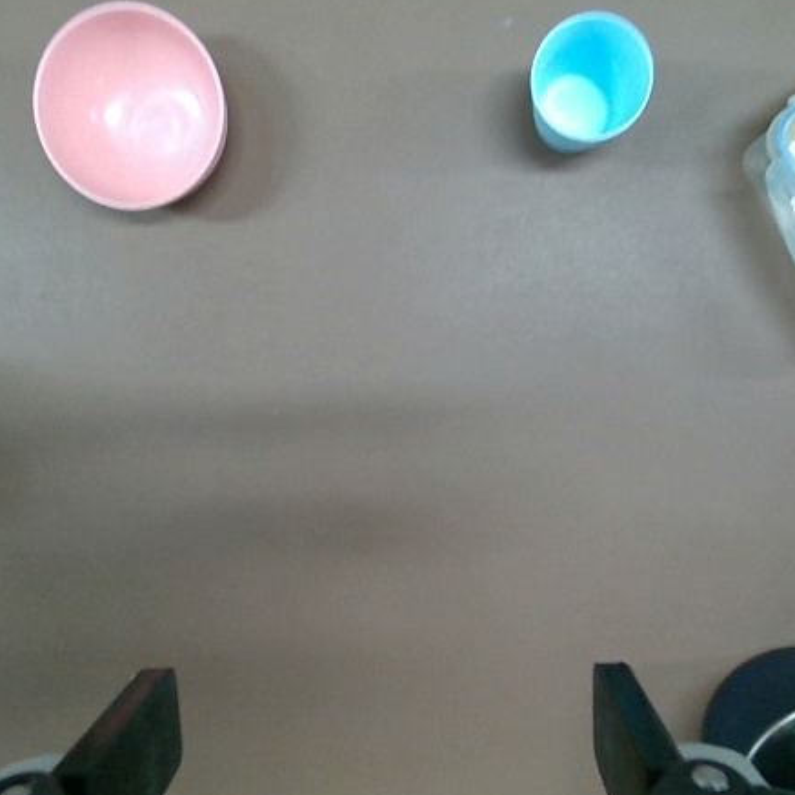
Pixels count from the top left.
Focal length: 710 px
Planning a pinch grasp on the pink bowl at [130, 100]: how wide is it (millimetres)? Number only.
135

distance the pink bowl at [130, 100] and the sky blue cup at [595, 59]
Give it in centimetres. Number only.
33.7

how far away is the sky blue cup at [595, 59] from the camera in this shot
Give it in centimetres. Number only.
48.2

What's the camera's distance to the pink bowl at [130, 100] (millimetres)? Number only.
514

